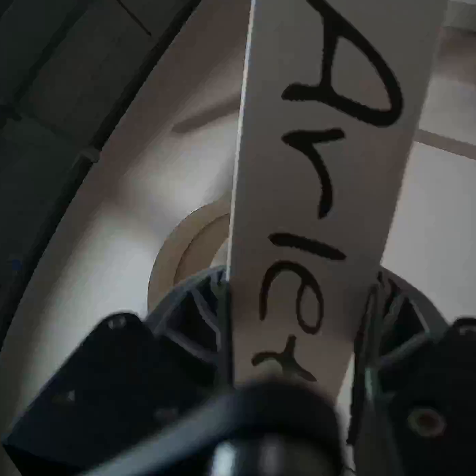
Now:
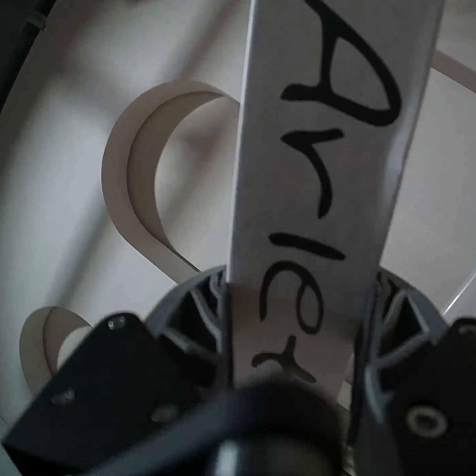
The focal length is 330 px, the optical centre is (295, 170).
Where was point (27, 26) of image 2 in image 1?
[81, 159]
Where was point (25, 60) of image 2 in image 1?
[78, 189]
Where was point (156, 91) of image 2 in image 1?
[203, 211]
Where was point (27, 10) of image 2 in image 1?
[81, 145]
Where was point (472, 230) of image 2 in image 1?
out of view
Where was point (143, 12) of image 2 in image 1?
[191, 141]
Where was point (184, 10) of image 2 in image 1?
[227, 136]
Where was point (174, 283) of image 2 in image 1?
hidden
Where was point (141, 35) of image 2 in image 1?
[189, 161]
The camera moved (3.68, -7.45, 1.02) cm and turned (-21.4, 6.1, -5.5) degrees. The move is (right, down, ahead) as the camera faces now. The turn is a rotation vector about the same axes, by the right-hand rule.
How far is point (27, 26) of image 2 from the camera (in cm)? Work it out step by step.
Same point in image 1: (81, 159)
Lens distortion: too large to triangulate
Estimated depth ≈ 157.6 cm
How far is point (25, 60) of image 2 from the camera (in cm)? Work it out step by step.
Same point in image 1: (78, 189)
Lens distortion: too large to triangulate
Estimated depth ≈ 163.0 cm
